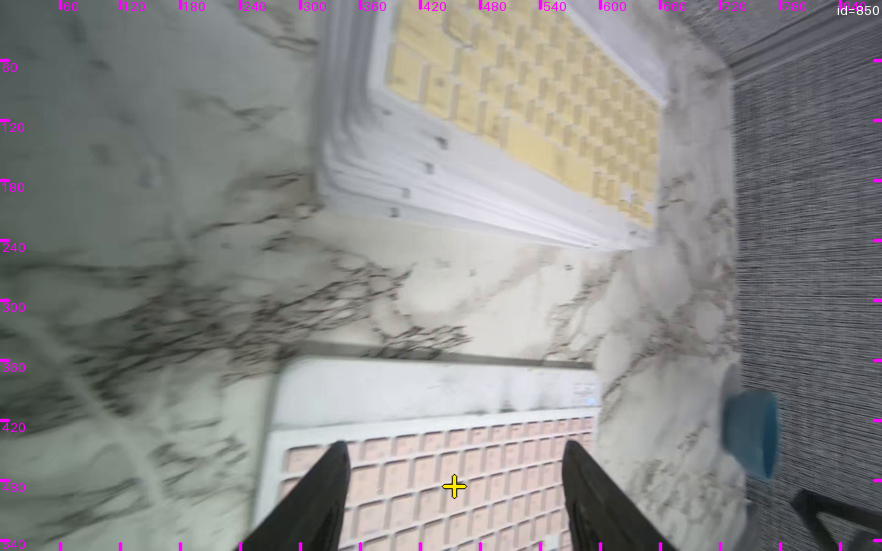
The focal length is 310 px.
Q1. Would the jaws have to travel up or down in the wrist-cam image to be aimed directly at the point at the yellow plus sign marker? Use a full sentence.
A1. In the gripper's camera frame, the direction toward the point at the yellow plus sign marker is down.

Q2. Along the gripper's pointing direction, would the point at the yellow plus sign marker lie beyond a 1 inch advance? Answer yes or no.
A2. yes

